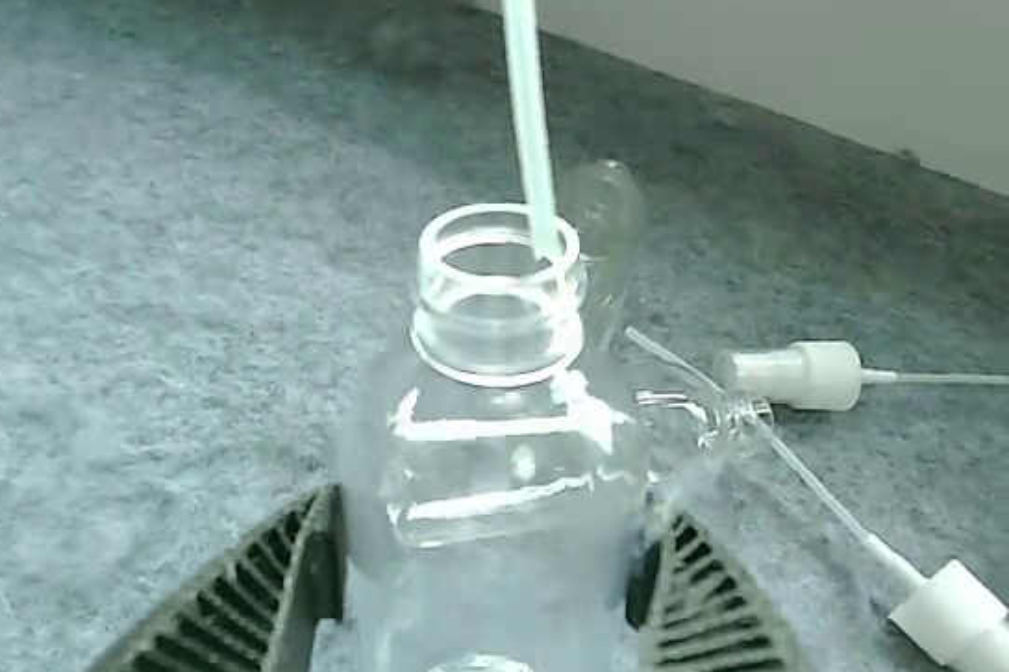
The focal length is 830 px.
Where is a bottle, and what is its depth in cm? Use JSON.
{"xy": [493, 448], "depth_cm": 10.3}
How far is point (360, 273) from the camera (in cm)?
30.9
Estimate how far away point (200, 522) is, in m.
0.229
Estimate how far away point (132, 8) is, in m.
0.432
